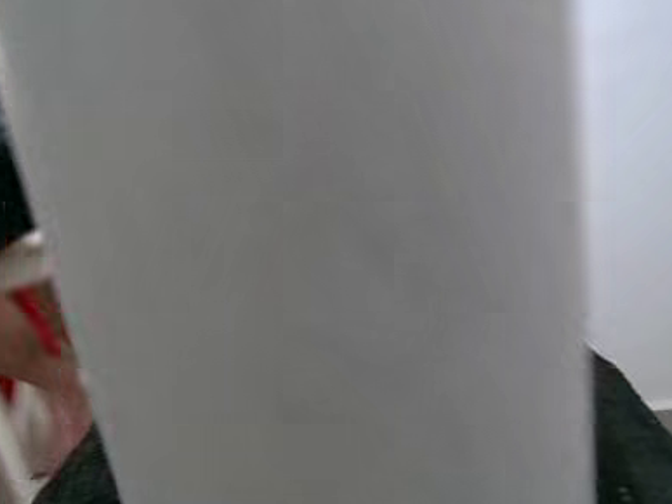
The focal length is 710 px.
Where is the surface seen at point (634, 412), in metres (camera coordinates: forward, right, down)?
(0.073, 0.031, 0.016)

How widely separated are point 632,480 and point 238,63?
0.052 metres

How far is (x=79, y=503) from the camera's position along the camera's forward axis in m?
0.064

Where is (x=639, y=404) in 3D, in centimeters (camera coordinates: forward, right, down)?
(7.6, 3.2, 1.6)

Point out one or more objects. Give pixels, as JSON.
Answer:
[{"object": "pale leg", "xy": [301, 285]}]

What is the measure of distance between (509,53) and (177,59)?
24mm

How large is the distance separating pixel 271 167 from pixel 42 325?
0.952 meters

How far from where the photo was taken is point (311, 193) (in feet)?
0.172

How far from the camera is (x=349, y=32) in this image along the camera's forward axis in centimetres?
4.9

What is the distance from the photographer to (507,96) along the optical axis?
0.053m

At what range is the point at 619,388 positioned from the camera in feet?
0.255

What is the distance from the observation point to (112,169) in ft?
0.172

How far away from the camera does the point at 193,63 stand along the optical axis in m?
0.050

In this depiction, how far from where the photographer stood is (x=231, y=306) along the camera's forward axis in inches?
2.18
